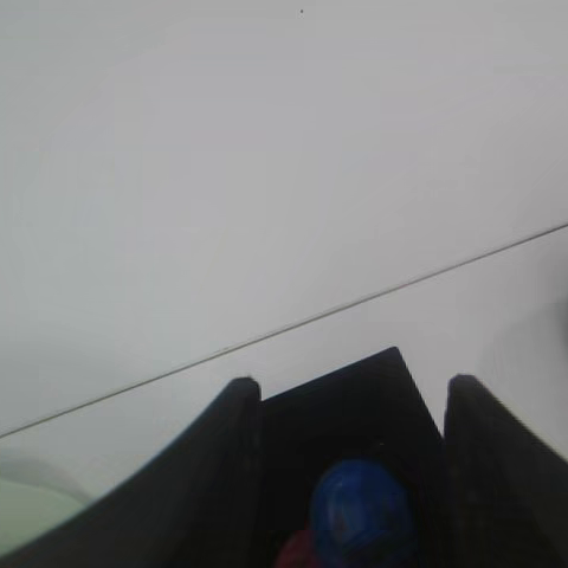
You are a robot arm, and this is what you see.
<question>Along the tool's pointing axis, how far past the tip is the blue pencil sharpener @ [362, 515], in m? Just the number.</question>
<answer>0.067</answer>
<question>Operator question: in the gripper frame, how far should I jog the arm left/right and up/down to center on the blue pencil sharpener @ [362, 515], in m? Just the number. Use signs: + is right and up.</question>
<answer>[0.004, -0.090]</answer>
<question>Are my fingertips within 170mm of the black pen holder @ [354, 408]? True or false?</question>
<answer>true</answer>
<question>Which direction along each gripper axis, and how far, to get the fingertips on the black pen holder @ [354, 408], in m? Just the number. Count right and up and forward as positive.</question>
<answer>[0.001, -0.047, 0.070]</answer>
